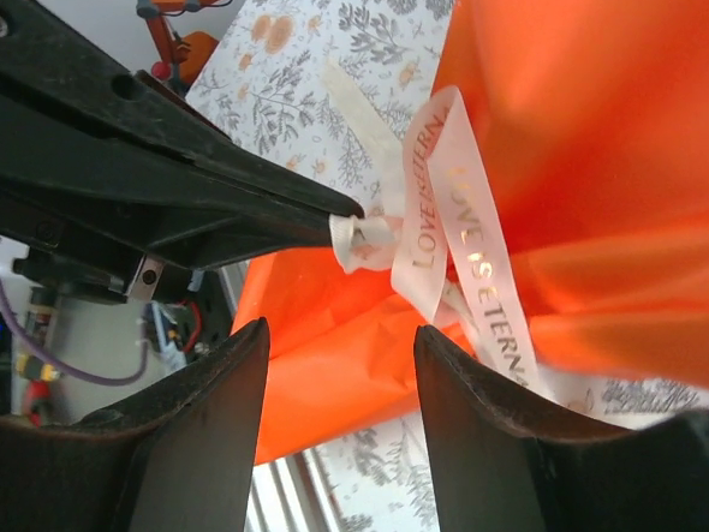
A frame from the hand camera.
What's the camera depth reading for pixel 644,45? 17.6 cm
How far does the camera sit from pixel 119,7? 55.9 cm
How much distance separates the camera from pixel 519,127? 20.7 cm
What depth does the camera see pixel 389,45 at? 36.9 cm
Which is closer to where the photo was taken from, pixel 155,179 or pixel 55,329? pixel 155,179
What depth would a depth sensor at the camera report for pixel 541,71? 19.6 cm
